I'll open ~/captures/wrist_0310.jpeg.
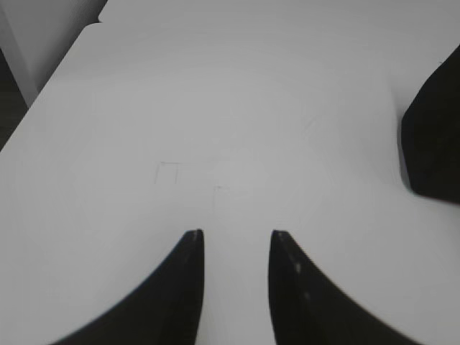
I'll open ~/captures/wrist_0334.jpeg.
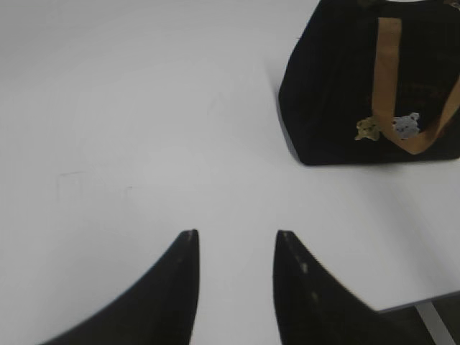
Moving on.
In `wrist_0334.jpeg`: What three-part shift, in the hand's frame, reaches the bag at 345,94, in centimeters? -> Right 9.8 cm, up 1.9 cm and forward 21.7 cm
